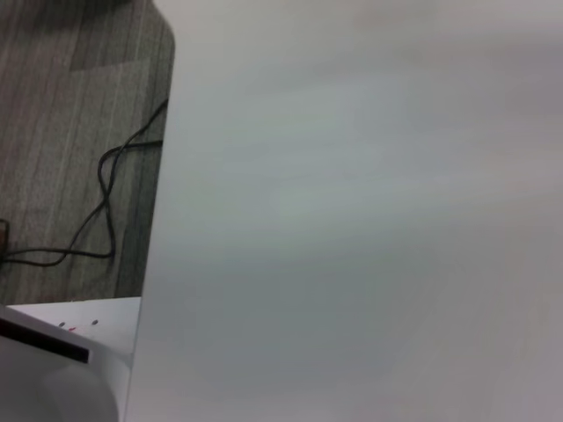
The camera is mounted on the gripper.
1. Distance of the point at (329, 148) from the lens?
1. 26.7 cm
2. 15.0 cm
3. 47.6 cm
1. 26.7 cm
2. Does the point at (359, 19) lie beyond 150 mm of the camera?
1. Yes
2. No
1. Yes
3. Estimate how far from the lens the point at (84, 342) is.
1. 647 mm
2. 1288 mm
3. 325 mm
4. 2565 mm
1. 647 mm
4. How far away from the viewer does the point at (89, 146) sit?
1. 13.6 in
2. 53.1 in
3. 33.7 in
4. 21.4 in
2. 53.1 in
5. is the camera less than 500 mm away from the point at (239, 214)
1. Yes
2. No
1. Yes
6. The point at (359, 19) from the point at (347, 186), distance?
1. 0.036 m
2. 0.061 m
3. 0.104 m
3. 0.104 m
